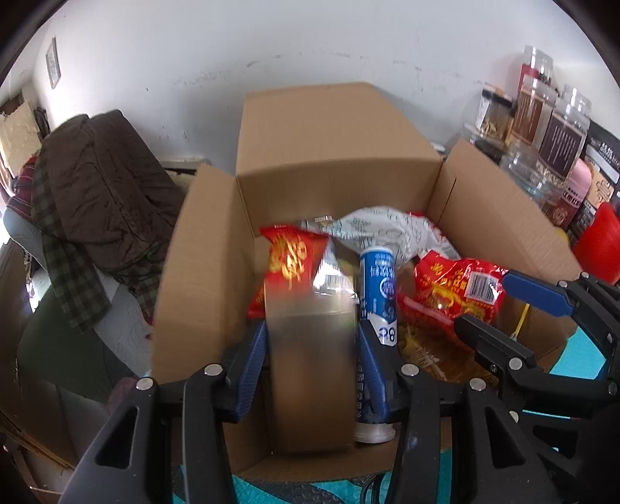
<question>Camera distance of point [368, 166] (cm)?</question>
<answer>22.2</answer>
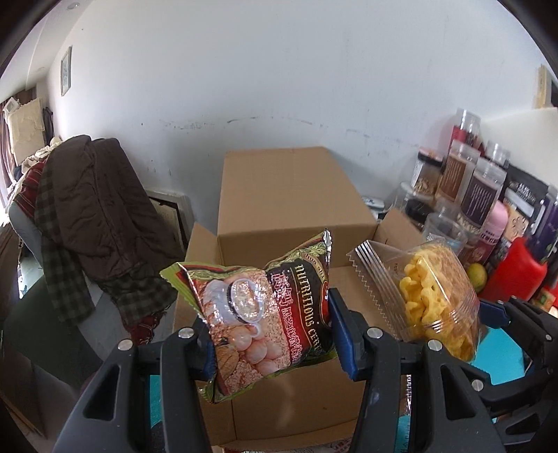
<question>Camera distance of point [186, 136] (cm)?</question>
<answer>57.3</answer>
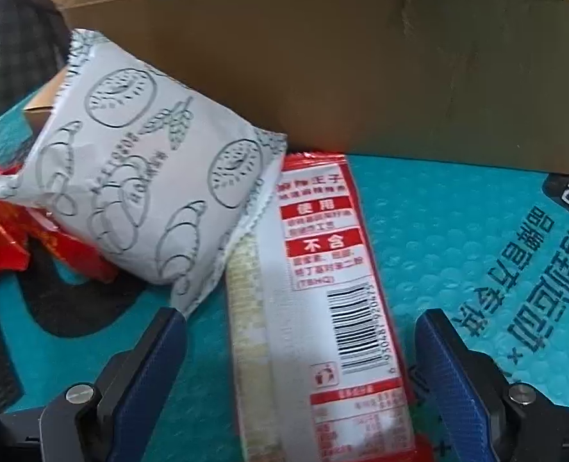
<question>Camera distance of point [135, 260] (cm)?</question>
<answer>12.1</answer>
